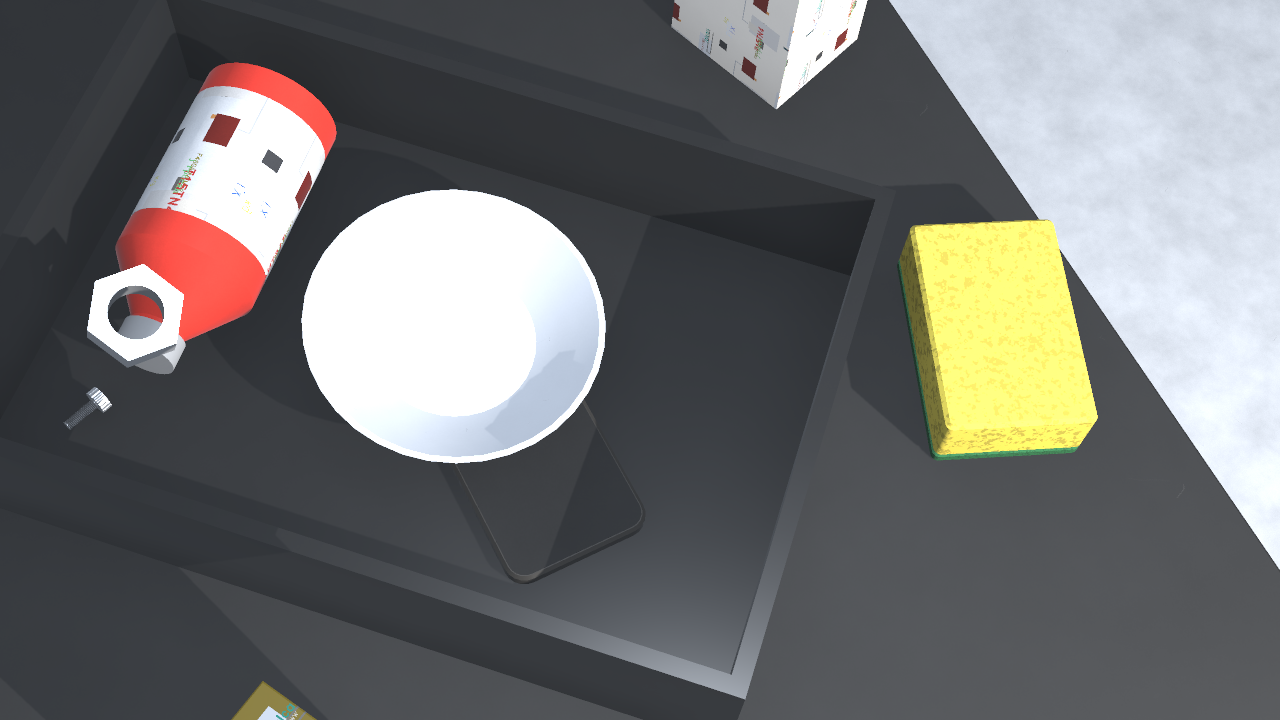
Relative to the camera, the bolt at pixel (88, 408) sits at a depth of 809 mm.
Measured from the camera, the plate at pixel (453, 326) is 829 mm away.
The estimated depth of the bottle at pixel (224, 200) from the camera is 797 mm.
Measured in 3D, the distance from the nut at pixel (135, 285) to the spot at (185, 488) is 101 mm.
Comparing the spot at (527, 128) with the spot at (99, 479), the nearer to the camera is the spot at (99, 479).
